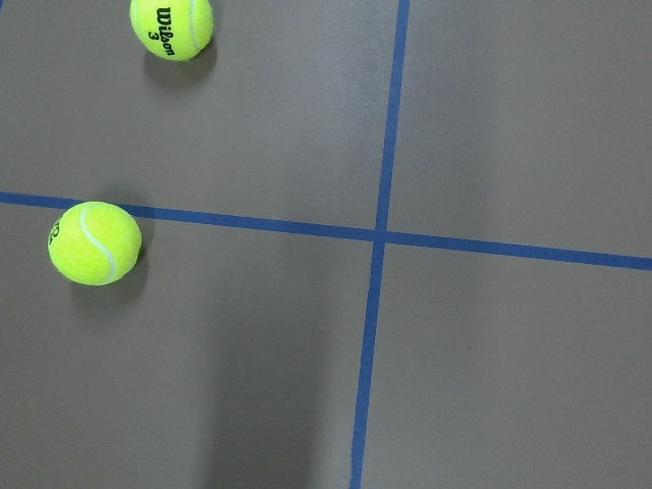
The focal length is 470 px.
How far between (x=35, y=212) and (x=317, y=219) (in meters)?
0.26

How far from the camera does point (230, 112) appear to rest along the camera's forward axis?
42.9cm

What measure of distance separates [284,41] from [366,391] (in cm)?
32.2

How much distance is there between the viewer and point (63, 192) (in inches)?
16.83

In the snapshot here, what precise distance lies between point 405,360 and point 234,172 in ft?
0.72

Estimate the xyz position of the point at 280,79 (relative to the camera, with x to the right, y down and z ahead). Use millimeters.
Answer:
(-42, -149, 431)

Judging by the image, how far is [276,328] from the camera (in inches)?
15.60

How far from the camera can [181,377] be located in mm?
395

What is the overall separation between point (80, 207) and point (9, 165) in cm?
13.4

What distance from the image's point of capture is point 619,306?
0.38 metres

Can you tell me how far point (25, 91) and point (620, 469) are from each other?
0.61 meters

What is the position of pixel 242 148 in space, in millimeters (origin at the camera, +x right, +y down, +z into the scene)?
(-75, -85, 423)

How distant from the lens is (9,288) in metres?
0.42

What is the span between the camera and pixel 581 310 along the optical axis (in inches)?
15.07

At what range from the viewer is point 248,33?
17.33 inches

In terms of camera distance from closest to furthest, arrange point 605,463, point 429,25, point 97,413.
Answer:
point 605,463, point 97,413, point 429,25

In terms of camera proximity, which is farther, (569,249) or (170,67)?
(170,67)

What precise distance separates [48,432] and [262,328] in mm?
200

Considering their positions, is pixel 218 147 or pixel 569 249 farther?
pixel 218 147

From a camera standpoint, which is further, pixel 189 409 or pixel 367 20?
pixel 367 20

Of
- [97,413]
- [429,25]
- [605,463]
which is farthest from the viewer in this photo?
[429,25]

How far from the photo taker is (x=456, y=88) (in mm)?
419

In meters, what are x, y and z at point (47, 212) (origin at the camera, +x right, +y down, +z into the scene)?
(-0.253, -0.027, 0.425)
